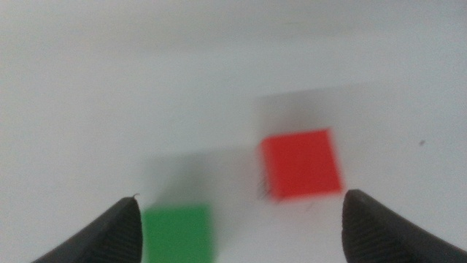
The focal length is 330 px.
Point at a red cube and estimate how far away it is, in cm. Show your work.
Position in the image: (300, 161)
Endpoints: (297, 133), (304, 195)
Size in the image = sqrt((304 - 297)^2 + (195 - 133)^2) = 62 px
Real size ≈ 4.5 cm
Distance = focal length * real size / size in the image = 330 * 4.5 / 62 = 24.0 cm
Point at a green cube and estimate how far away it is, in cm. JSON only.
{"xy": [177, 234], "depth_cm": 24.5}
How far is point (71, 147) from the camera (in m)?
0.282
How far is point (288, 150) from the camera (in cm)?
24.5
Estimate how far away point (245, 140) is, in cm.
29.4
